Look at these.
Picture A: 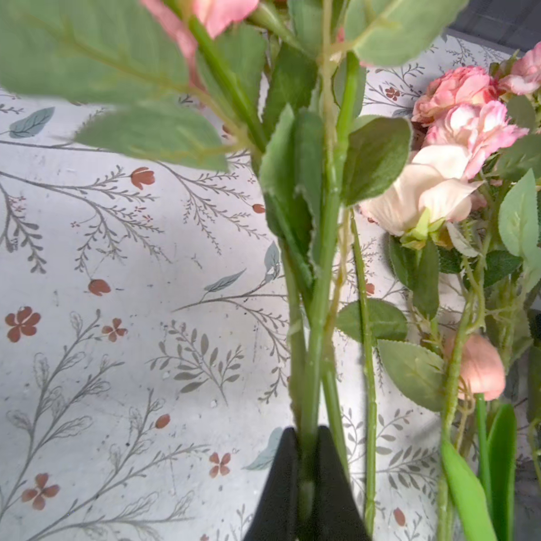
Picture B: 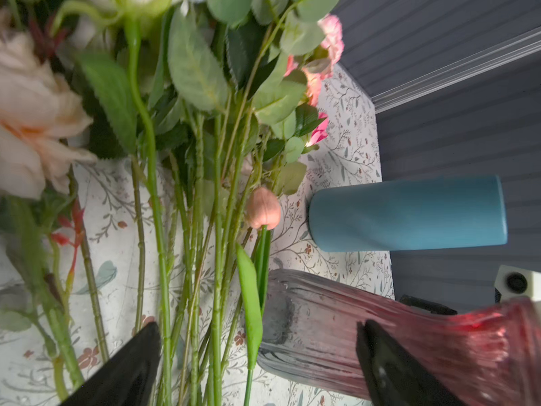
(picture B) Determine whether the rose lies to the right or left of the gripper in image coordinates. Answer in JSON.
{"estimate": "left"}

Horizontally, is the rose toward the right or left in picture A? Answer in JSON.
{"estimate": "right"}

